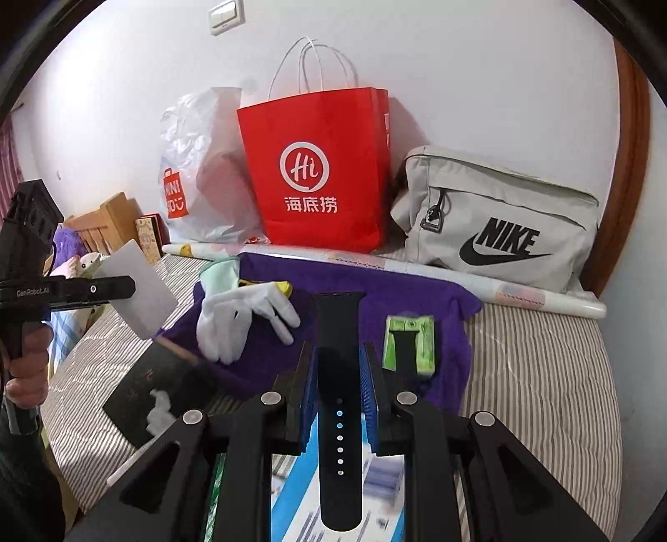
Camera distance of the black watch strap at pixel column 340, row 417, in centimetres? 10.5 cm.
how far is the rolled poster at pixel column 417, row 271 from the red paper bag at pixel column 321, row 175 in real life
Answer in centimetres. 20.2 cm.
depth of the grey Nike bag at pixel column 500, row 217
Answer in centimetres. 28.8 cm.
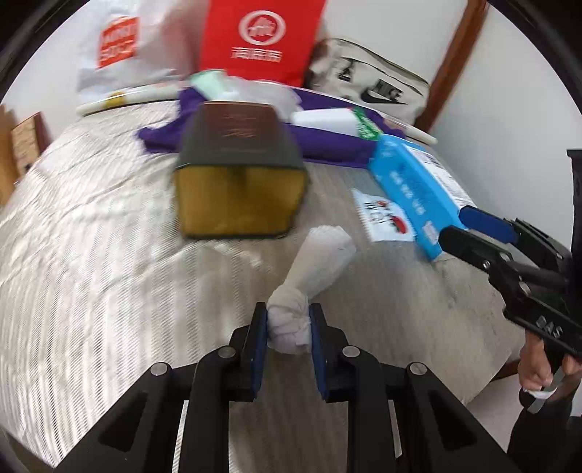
Camera distance of the rolled white sock at pixel column 313, row 269, in centimetres? 12.5 cm.
how far is the rolled white sock at pixel column 313, row 269 from the spot at pixel column 147, row 254 in real life
Answer in centimetres. 11.2 cm.
depth of the dark box at pixel column 240, row 171
Answer in centimetres. 11.2 cm.
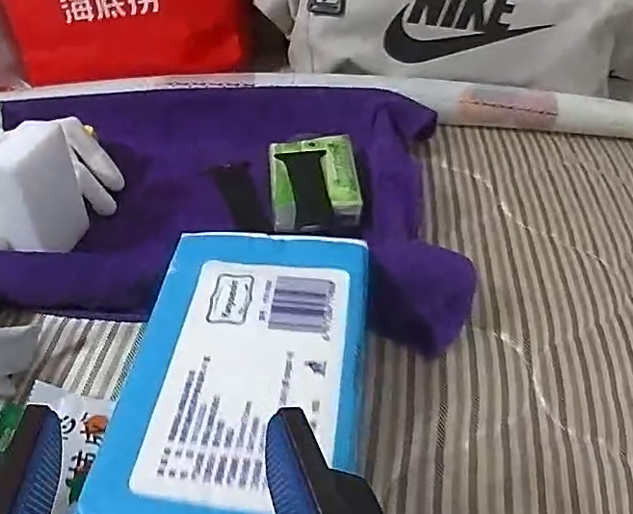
Camera distance of the grey Nike bag at pixel column 461, row 1, in centimetres? 43.5 cm.
how far is the rolled mat at pixel column 567, row 112 from the tissue pack at pixel column 249, row 368 in real life
Answer in centimetres. 36.8 cm.
depth of the rolled mat at pixel column 567, row 112
Answer in centimetres. 45.0 cm.
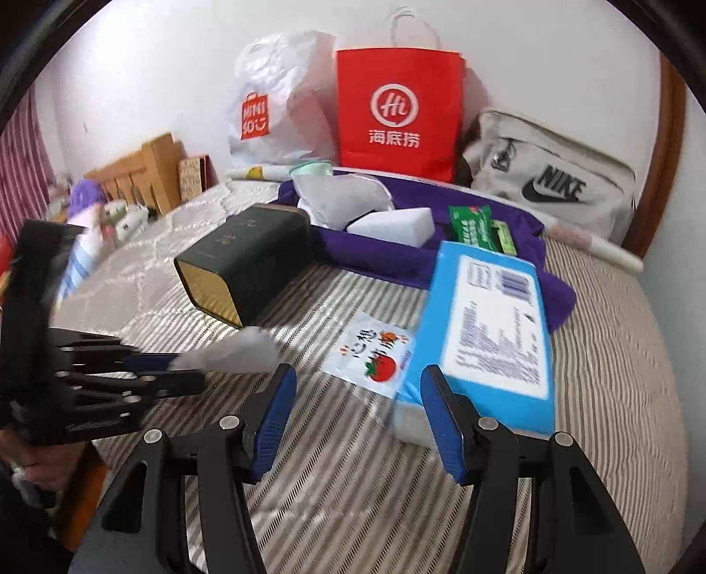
Camera distance of the blue tissue pack at pixel column 486, row 327, in centimetres? 14.9 cm.
how far is the spot at pixel column 183, row 202 from the blue tissue pack at pixel column 486, row 327 in real life
Answer in centimetres. 108.9 cm.
depth of the spot at pixel column 559, row 374
Answer in centimetres. 18.7 cm.
